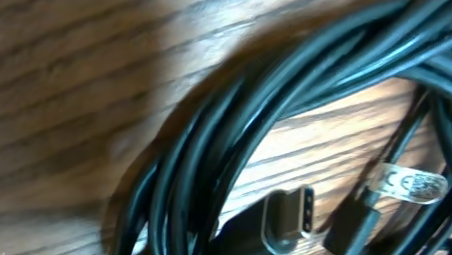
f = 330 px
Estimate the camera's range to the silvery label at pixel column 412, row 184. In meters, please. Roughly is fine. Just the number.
0.10

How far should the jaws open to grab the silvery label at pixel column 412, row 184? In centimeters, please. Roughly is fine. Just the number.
1

